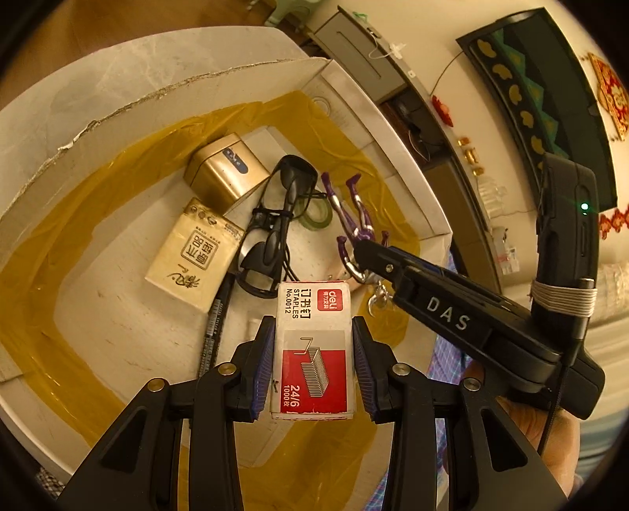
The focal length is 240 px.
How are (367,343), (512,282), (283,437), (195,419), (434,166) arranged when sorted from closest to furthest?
(195,419) < (367,343) < (283,437) < (434,166) < (512,282)

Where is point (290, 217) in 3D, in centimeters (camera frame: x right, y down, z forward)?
(-1.8, -3.8, 20.8)

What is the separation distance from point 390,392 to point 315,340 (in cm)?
4.4

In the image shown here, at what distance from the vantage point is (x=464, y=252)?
140.2 cm

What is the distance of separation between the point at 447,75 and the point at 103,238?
1746 millimetres

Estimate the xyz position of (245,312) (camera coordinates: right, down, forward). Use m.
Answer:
(-0.054, 0.042, 0.192)

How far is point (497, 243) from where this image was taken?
1.415 m

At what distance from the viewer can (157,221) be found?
0.159 metres

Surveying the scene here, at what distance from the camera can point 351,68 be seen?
3.416 feet

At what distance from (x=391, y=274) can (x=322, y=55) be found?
5.664ft

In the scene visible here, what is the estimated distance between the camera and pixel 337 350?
0.330ft

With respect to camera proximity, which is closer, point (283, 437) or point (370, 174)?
point (283, 437)

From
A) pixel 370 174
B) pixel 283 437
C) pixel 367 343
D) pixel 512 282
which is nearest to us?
pixel 367 343

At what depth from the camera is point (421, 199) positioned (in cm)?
21.9

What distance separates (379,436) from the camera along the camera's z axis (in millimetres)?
128

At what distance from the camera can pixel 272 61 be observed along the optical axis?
4.20 inches

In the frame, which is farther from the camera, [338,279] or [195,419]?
[338,279]

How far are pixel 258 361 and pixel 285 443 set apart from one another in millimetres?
156

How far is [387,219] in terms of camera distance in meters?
0.259

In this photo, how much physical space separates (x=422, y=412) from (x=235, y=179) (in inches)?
6.74

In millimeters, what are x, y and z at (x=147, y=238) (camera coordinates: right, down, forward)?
(-123, -17, 152)

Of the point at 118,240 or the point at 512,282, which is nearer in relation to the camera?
the point at 118,240

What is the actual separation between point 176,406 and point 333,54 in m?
1.580
